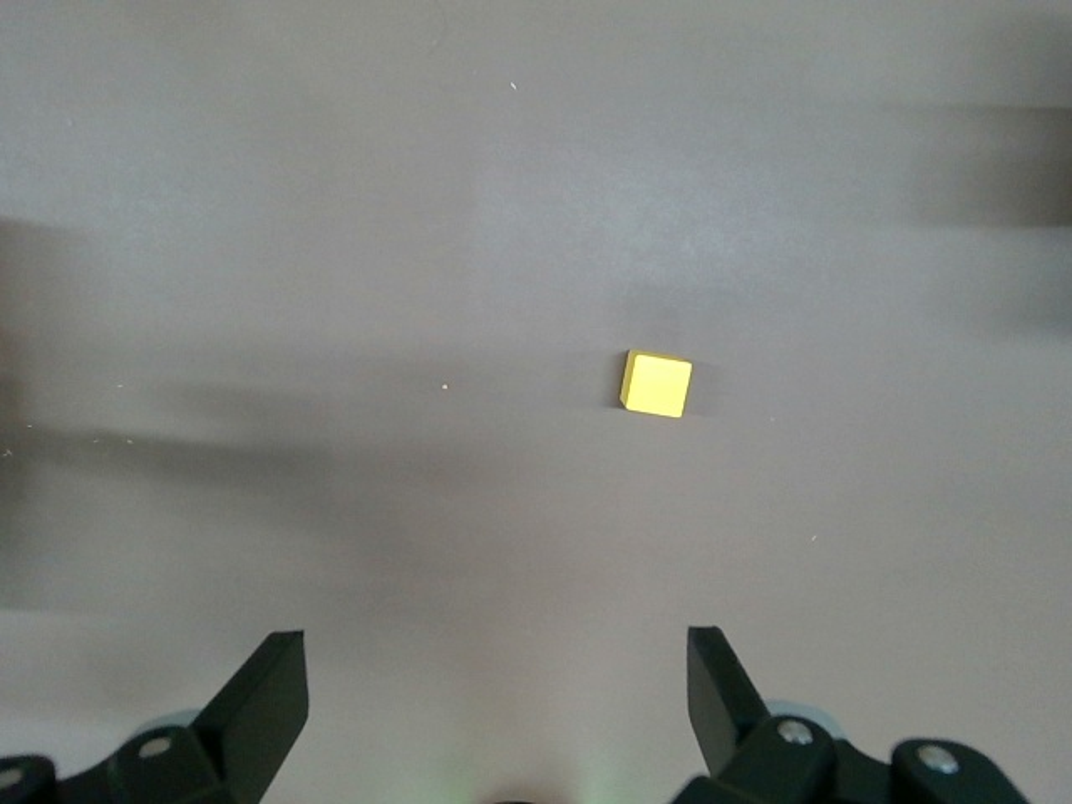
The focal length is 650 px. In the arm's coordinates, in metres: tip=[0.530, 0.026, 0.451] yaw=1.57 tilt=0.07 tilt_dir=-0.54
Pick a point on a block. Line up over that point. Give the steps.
Block: at (657, 382)
Spot straight below the gripper: (541, 383)
Error right in the image: about 0.101 m
Error up in the image: about 0.007 m
Image right, in the arm's axes = (cos(yaw), sin(yaw)) = (cos(1.57), sin(1.57)) = (0.001, 1.000)
Image up, in the arm's axes = (-sin(yaw), cos(yaw)) = (-1.000, 0.001)
Move = error right * image right + error up * image up = 0.101 * (0.001, 1.000) + 0.007 * (-1.000, 0.001) = (-0.007, 0.101) m
Target = tip + move = (0.530, 0.026) + (-0.007, 0.101) = (0.523, 0.127) m
Length of the move = sqrt((-0.007)^2 + 0.101^2) = 0.101 m
Already lined up (within 0.02 m)? 0.101 >= 0.02, so no
